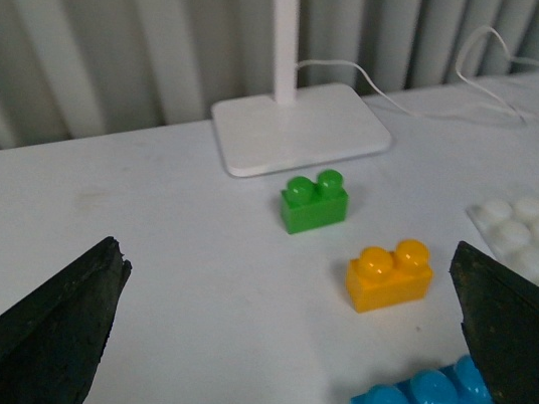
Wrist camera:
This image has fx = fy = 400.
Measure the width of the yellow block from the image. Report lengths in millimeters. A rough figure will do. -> 73 mm
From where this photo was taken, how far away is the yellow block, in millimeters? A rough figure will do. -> 330 mm
